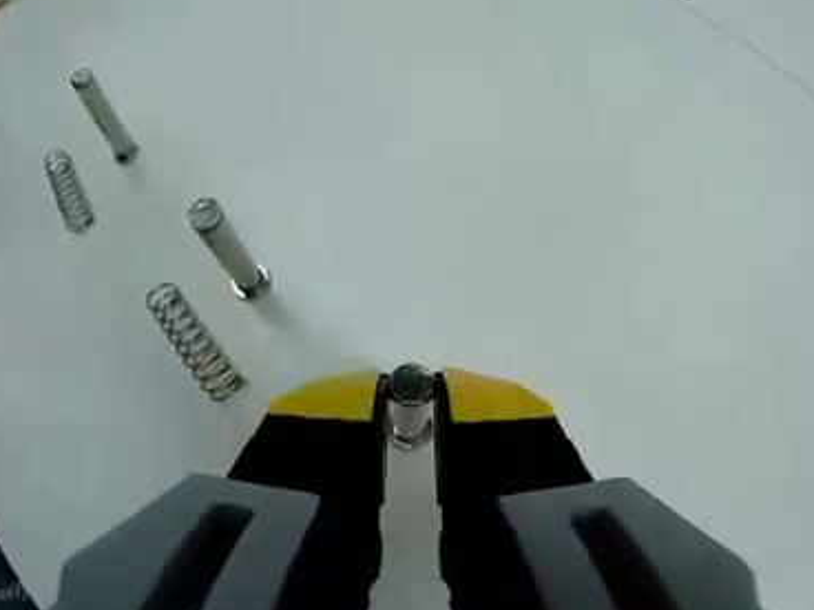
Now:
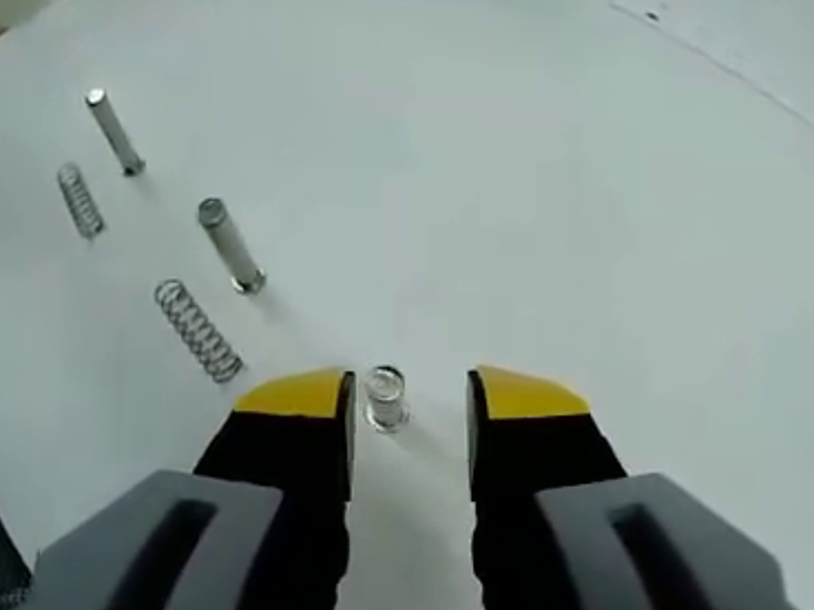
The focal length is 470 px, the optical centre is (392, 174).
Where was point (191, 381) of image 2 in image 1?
[184, 394]
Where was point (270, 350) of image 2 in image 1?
[272, 361]
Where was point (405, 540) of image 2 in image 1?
[414, 568]
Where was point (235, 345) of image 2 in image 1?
[234, 359]
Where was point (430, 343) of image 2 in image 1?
[445, 358]
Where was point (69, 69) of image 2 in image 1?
[61, 49]
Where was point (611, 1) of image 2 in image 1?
out of view
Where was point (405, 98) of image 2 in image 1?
[420, 80]
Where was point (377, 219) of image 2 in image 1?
[388, 217]
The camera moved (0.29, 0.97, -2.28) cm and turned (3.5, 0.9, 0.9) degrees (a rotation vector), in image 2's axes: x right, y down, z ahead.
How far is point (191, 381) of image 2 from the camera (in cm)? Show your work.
In image 1: (184, 394)
Lens distortion: too large to triangulate
Depth: about 17.8 cm
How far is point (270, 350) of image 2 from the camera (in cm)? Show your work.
In image 1: (272, 361)
Lens distortion: too large to triangulate
Depth: about 18.9 cm
